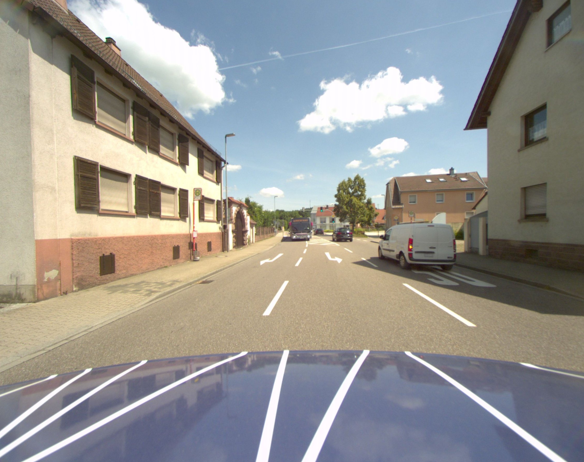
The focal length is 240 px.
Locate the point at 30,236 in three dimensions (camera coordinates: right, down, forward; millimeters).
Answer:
(-5864, 138, 5175)

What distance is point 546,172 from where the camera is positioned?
28.9 feet

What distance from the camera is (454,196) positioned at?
33948 mm

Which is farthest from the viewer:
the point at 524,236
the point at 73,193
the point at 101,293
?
the point at 524,236

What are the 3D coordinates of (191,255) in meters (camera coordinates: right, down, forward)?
(-5.24, 1.30, 12.22)

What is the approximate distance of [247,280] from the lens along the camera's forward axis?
8.27m

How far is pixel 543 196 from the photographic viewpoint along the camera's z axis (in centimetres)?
910

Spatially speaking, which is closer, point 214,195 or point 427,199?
point 214,195

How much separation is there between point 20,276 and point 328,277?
25.9ft

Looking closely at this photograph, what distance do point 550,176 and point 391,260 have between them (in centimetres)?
617

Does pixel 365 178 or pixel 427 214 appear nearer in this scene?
pixel 427 214

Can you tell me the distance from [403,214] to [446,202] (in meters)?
5.82

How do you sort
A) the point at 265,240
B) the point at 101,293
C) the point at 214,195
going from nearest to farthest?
the point at 101,293 < the point at 214,195 < the point at 265,240

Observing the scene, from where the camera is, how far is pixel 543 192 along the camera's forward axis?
29.9 feet

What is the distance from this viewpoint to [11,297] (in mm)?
5178

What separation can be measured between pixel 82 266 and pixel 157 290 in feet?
6.48

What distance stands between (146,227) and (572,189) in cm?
1475

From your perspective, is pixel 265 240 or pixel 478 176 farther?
pixel 478 176

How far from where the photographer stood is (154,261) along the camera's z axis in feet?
30.3

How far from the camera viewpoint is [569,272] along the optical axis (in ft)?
26.3

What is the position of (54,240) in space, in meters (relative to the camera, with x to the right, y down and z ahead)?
(-5.81, 0.24, 5.66)

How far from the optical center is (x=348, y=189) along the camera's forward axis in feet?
143

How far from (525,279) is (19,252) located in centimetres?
1353
